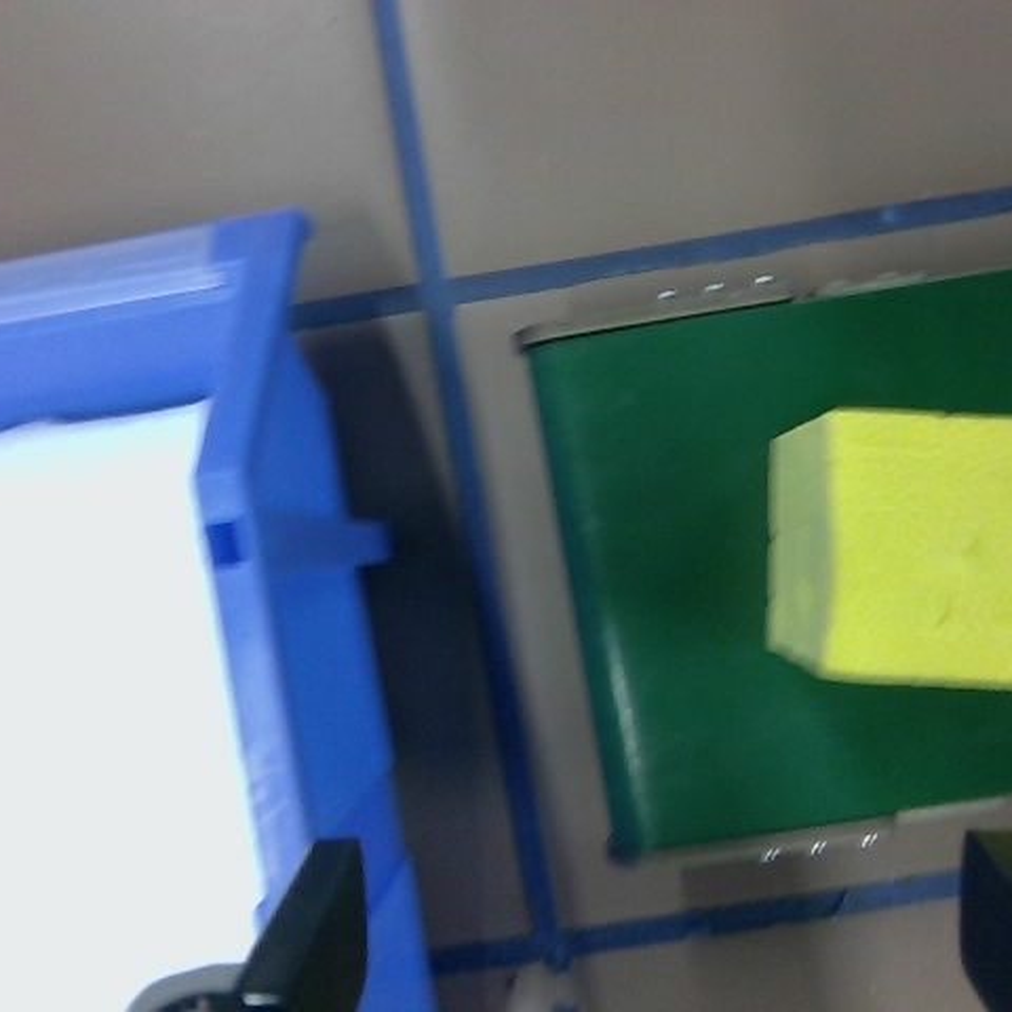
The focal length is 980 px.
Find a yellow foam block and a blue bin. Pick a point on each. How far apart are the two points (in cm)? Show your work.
Yellow foam block: at (926, 532), depth ≈ 22.9 cm
Blue bin: at (159, 321), depth ≈ 29.2 cm
Difference across the image ≈ 21.6 cm
Depth difference = 29.2 - 22.9 = 6.3 cm
Distance = sqrt(difference across the image^2 + depth difference^2) = sqrt(21.6^2 + 6.3^2) = 22.5 cm
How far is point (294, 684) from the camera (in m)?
0.23
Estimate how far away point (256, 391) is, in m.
0.24
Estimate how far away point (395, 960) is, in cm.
28.3
